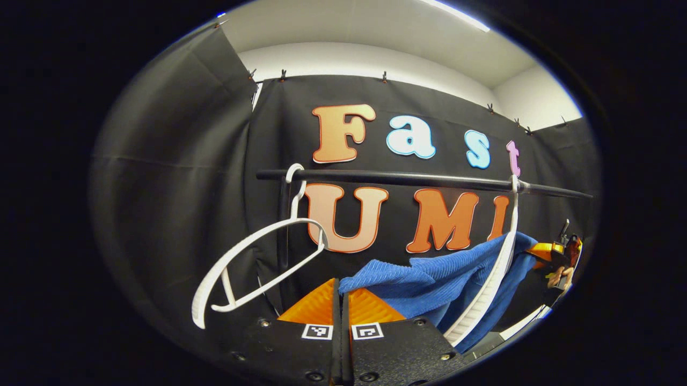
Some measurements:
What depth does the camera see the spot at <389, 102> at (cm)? 66.0 centimeters
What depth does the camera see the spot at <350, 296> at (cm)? 10.0 centimeters
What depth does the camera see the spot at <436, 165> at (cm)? 63.6 centimeters
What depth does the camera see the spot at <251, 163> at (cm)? 62.5 centimeters
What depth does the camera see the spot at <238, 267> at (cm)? 54.4 centimeters
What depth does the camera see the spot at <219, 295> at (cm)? 40.0 centimeters
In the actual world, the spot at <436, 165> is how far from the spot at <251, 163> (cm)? 76.9 centimeters
